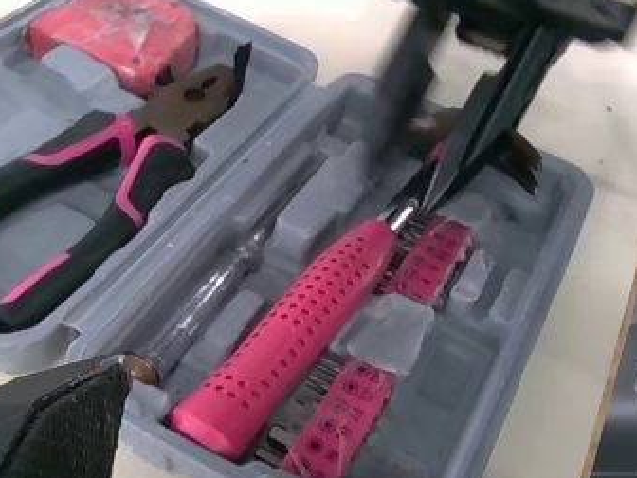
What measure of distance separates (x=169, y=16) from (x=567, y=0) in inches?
6.73

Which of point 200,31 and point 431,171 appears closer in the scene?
point 431,171

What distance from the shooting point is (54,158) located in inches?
10.60

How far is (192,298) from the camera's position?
24.3 centimetres

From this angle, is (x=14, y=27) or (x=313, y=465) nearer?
(x=313, y=465)

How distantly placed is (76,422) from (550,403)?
8.09 inches

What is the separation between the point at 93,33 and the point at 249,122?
0.262ft

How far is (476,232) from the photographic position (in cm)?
28.4

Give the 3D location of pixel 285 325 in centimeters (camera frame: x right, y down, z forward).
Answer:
(-1.0, 2.6, 22.7)

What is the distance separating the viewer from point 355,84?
330 millimetres

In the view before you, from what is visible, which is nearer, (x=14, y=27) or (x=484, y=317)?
(x=484, y=317)

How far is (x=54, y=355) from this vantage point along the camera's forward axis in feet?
0.724

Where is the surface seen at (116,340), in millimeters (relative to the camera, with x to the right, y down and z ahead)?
(-59, 30, 218)

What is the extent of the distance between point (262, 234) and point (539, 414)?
0.115m

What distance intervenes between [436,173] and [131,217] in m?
0.109

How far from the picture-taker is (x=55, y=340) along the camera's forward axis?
22.0 cm

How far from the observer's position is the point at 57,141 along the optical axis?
0.906 ft

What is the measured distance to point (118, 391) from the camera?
9.8 centimetres

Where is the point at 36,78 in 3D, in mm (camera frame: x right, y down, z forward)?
(-113, -64, 307)

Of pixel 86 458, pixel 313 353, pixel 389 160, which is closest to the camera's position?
pixel 86 458

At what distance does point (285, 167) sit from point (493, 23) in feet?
0.297

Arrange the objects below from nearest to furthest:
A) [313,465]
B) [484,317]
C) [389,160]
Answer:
[313,465] → [484,317] → [389,160]

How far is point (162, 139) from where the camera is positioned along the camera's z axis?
283mm
